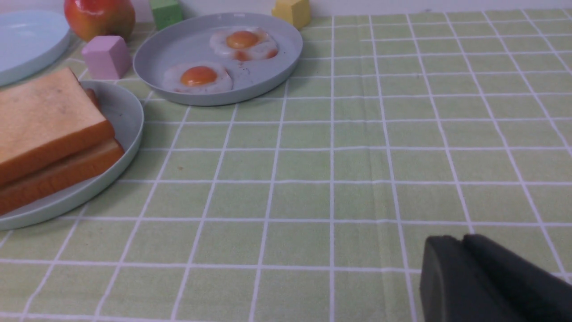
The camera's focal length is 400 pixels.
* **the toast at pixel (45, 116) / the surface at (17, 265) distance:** 4.8in
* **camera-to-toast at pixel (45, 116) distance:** 13.1in
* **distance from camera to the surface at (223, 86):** 16.7in
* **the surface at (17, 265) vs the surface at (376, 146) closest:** the surface at (17, 265)
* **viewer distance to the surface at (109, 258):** 11.1in
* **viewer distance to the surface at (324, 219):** 11.7in
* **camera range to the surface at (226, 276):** 10.5in
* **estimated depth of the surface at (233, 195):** 12.6in
